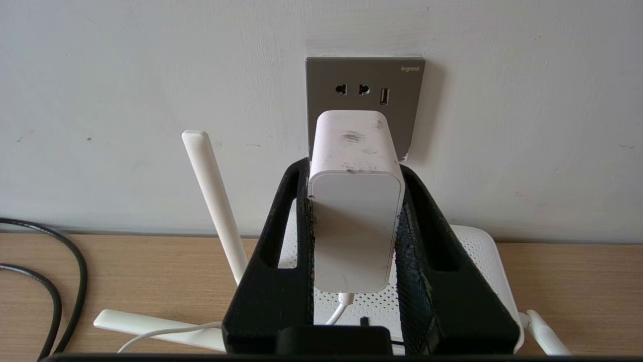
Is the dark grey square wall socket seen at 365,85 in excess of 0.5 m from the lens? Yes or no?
No

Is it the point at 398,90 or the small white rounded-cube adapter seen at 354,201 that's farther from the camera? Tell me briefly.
The point at 398,90 is the more distant one.

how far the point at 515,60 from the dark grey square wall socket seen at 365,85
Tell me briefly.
My estimate is 0.108 m.

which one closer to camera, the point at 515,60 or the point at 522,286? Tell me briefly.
The point at 515,60 is in front.

